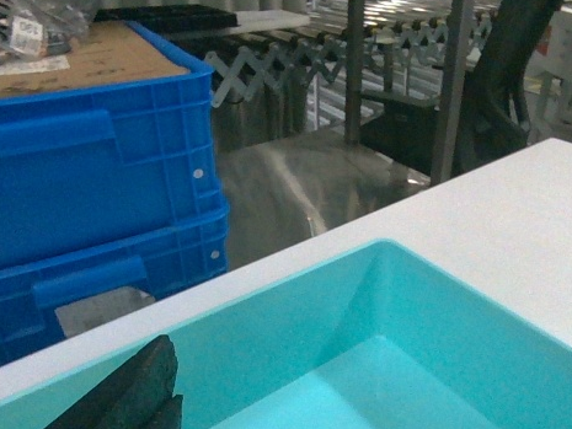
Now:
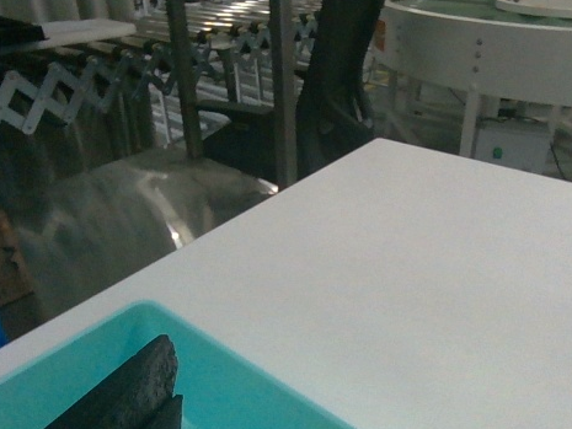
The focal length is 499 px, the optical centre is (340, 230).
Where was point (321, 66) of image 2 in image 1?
[488, 66]
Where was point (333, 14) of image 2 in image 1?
[509, 14]
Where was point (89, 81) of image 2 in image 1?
[269, 65]
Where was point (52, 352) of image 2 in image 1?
[323, 266]
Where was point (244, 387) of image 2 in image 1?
[482, 320]
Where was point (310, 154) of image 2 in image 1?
[463, 150]
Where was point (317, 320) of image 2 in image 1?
[507, 291]
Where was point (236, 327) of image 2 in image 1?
hidden
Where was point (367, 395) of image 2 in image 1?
hidden
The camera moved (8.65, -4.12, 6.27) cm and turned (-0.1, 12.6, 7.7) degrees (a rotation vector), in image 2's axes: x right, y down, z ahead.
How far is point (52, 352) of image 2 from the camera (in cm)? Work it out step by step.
Same point in image 1: (323, 266)
Lens distortion: small
Corrected for the turn = (323, 266) rotated by (0.1, -12.6, -7.7) degrees = (216, 276)
Shift in x = 216 - 52 = 164 px
Pixels from centre = 216 - 340 = -124 px
Depth = (focal length * move right - pixels from centre * move ahead) / shift = (499 * 8.65 - (-124) * 6.27) / 164 = (4316.35 - (-777.48)) / 164 = 5093.83 / 164 = 31.1 cm
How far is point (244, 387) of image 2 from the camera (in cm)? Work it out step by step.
Same point in image 1: (482, 320)
Lens distortion: small
Corrected for the turn = (482, 320) rotated by (0.1, -12.6, -7.7) degrees = (379, 304)
Shift in x = 379 - 244 = 135 px
Pixels from centre = 379 - 340 = 39 px
Depth = (focal length * move right - pixels from centre * move ahead) / shift = (499 * 8.65 - 39 * 6.27) / 135 = (4316.35 - 244.53) / 135 = 4071.82 / 135 = 30.2 cm
